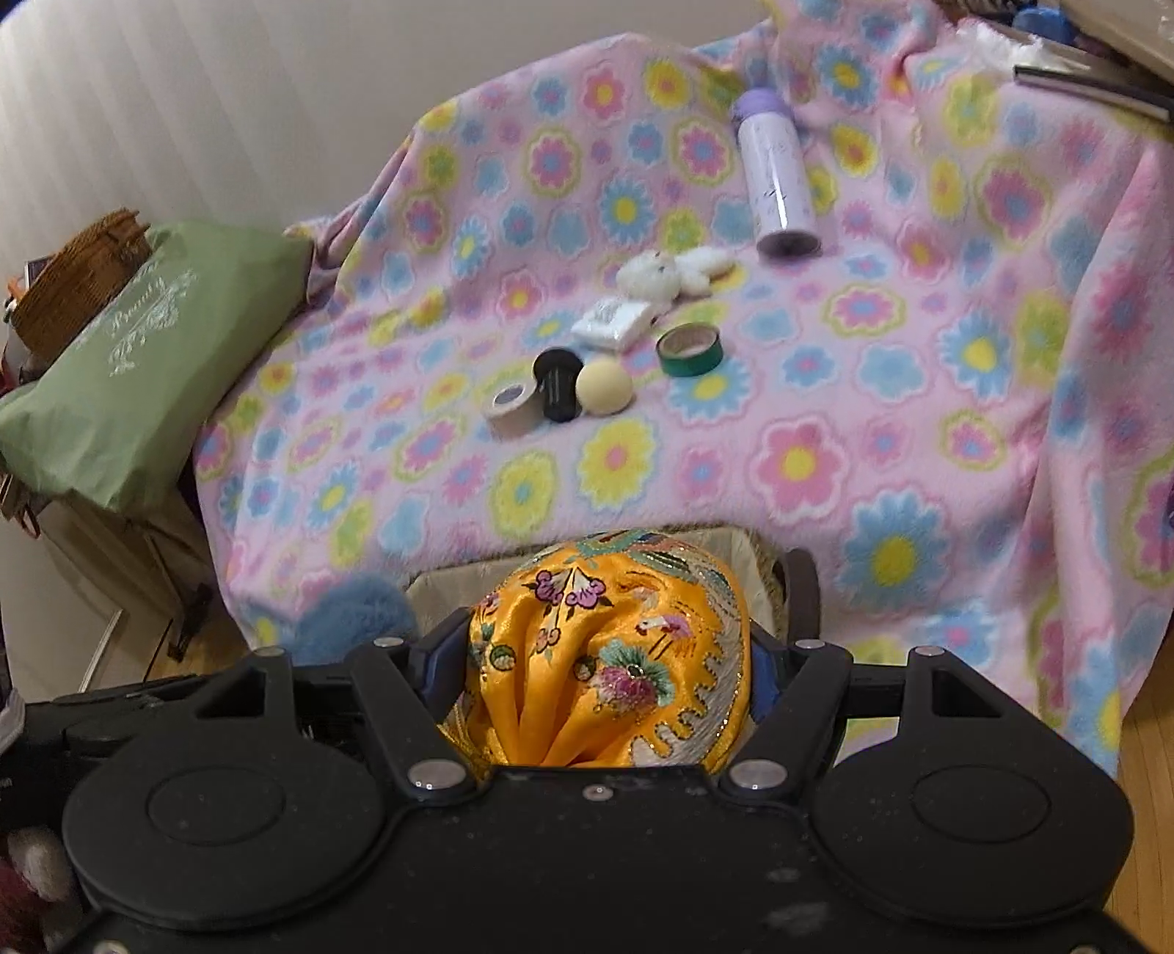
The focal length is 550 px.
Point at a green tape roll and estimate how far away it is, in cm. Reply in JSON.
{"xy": [687, 349], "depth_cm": 38.5}
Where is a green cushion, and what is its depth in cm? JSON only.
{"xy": [132, 422], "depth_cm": 42.8}
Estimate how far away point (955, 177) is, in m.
0.278
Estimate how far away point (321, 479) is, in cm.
47.0
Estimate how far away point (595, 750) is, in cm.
9.9
